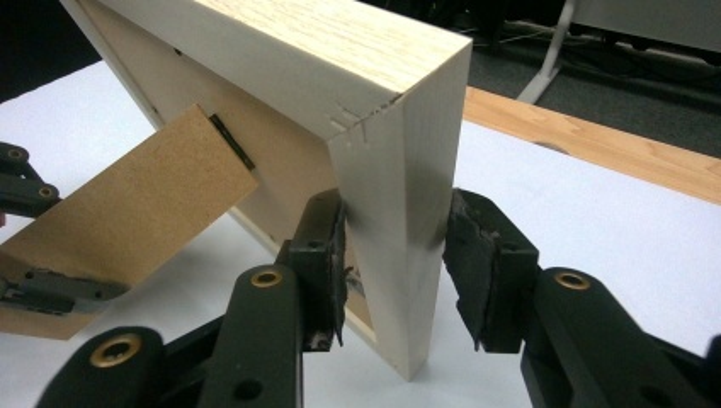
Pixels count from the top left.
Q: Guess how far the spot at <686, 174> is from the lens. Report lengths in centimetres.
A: 34.6
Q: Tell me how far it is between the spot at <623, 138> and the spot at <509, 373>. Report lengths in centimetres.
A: 30.4
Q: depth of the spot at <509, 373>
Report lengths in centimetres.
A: 21.5
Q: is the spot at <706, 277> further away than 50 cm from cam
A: no
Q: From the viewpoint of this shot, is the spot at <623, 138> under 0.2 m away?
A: no
